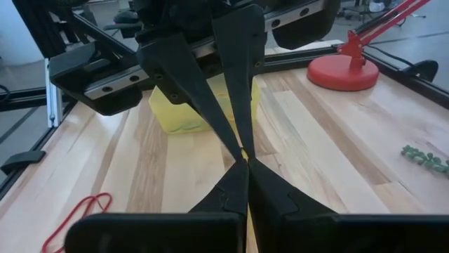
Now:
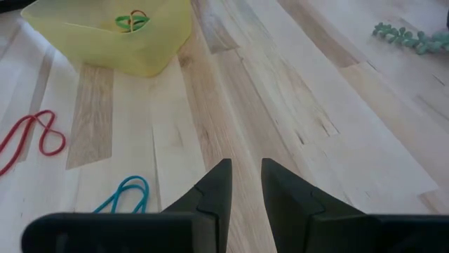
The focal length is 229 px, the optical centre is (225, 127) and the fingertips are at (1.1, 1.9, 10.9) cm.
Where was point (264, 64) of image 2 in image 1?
[300, 172]
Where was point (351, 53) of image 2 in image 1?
[382, 172]
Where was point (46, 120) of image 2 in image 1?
[104, 203]
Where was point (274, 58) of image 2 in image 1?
[309, 168]
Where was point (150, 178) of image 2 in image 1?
out of view
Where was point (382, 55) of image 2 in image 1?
[412, 175]
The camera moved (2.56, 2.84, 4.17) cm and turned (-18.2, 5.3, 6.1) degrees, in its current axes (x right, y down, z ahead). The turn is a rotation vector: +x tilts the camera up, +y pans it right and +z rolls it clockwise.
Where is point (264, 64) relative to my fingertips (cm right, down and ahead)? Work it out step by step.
Match in image 1: (300, 172)
Lens distortion: small
Without the rotation = (300, 172) rotated by (18.2, -5.3, -6.1) degrees = (277, 92)
Disparity in y = 92 - 64 = 28 px
Pixels from centre = 92 - 127 = -35 px
Depth = (focal length × move down - pixels from centre × move ahead) / disparity = (229 × 2.84 - (-35) × 4.17) / 28 = (650.36 - (-145.95)) / 28 = 796.31 / 28 = 28.4 cm
Right of the camera = (x - centre x) × depth / focal length = (264 - 225) × 28.4 / 229 = 4.8 cm
Down from the camera = (y - centre y) × depth / focal length = (64 - 127) × 28.4 / 229 = -7.8 cm
Offset = (right, down, depth) - fingertips = (4.8, -7.8, 28.4) - (1.1, 1.9, 10.9) = (3.7, -9.7, 17.5) cm
Is that point where the fingertips would close? no
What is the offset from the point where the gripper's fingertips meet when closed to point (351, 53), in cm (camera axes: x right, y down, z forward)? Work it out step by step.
Match in image 1: (382, 172)
Lens distortion: small
Without the rotation = (382, 172) rotated by (18.2, -5.3, -6.1) degrees = (352, 83)
Disparity in y = 83 - 53 = 30 px
Pixels from centre = 83 - 127 = -44 px
Depth = (focal length × move down - pixels from centre × move ahead) / disparity = (229 × 2.84 - (-44) × 4.17) / 30 = (650.36 - (-183.48)) / 30 = 833.84 / 30 = 27.8 cm
Right of the camera ≈ 15.4 cm
Down from the camera ≈ -9.1 cm
Offset = (right, down, depth) - fingertips = (15.4, -9.1, 27.8) - (1.1, 1.9, 10.9) = (14.3, -11.0, 16.9) cm
Is that point where the fingertips would close? no
